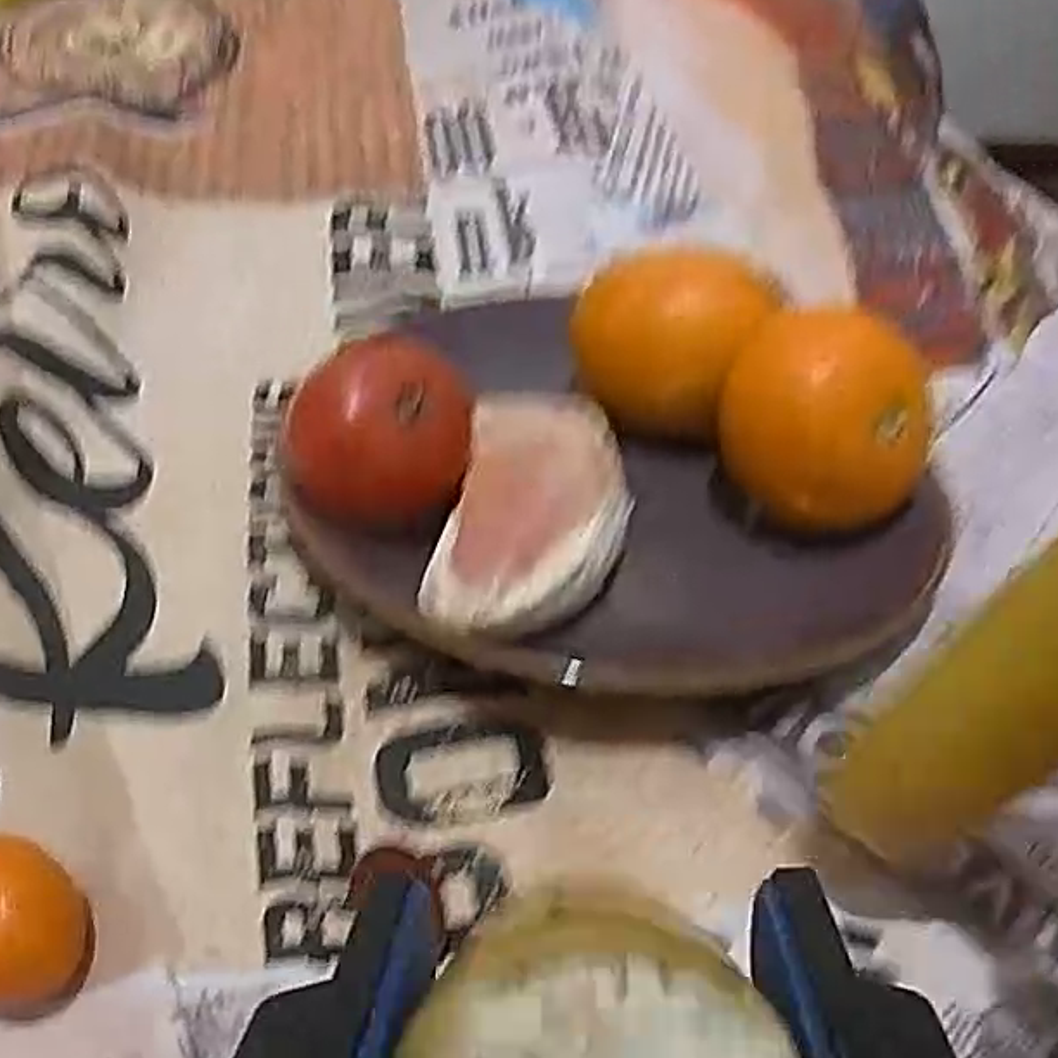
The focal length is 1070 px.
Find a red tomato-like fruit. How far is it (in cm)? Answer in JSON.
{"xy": [381, 422], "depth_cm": 25.2}
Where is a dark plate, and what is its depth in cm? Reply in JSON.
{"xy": [716, 602], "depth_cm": 28.0}
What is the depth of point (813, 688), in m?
0.27
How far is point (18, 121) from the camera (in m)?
0.39
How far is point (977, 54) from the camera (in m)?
1.58
